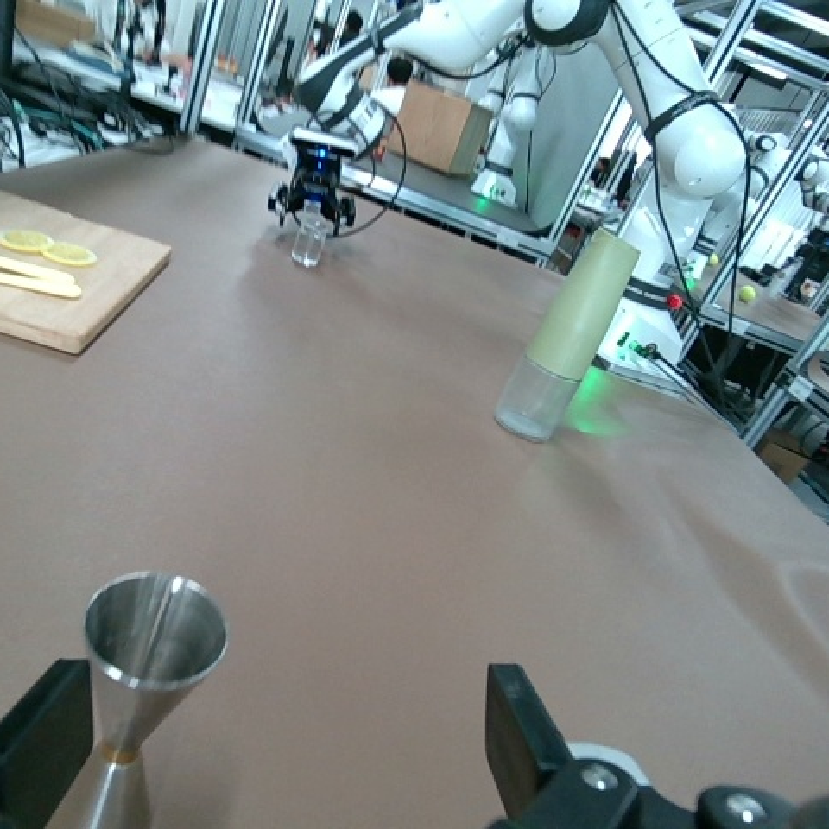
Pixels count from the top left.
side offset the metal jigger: 2.0 in left.
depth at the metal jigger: 9.1 in.
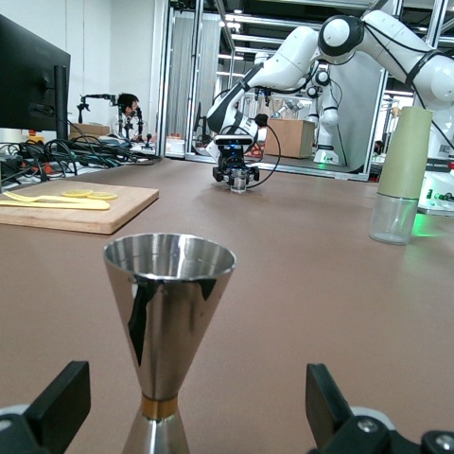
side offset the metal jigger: 0.2 in left.
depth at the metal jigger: 4.3 in.
